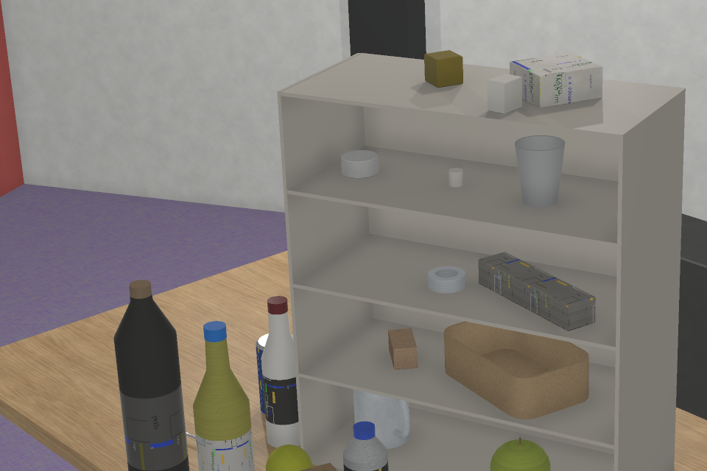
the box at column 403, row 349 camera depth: 2.30 m.
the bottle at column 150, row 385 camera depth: 2.24 m.
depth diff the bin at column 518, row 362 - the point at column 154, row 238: -3.21 m.
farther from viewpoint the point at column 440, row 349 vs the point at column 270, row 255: The point at column 270, row 255.
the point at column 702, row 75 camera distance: 4.92 m.
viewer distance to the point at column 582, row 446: 2.36 m.
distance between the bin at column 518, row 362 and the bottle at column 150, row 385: 0.53 m.
